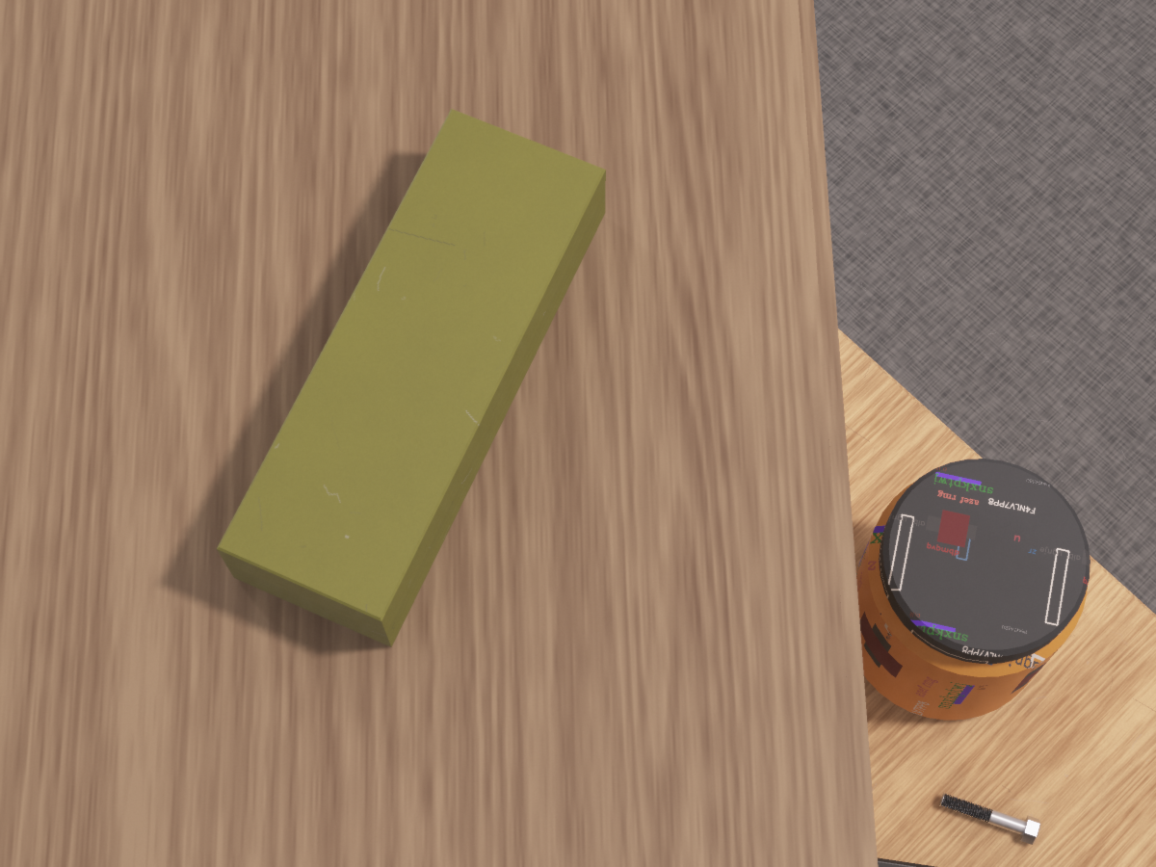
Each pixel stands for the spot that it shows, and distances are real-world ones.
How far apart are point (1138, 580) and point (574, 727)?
3.894 feet

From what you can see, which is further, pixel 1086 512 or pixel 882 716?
pixel 1086 512

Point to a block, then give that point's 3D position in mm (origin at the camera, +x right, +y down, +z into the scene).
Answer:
(416, 378), at (-36, -12, 446)

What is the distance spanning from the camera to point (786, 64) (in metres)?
0.501

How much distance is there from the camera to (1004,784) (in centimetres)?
80.7

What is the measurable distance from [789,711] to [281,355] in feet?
0.479

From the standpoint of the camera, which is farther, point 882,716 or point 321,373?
point 882,716

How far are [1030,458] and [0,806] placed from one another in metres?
1.245

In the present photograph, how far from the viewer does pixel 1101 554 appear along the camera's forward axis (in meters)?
1.553

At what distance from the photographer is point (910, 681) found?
30.50 inches

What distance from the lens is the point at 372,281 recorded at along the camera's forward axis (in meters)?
0.455

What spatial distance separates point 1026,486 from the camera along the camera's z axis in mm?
745

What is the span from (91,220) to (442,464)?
0.117m

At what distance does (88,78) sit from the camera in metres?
0.501

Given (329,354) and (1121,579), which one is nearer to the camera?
(329,354)

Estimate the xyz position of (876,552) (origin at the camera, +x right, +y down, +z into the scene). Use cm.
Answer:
(11.3, 4.5, 75.5)

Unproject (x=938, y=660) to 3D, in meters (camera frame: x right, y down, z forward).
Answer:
(0.134, 0.085, 0.741)

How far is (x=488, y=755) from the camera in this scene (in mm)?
440
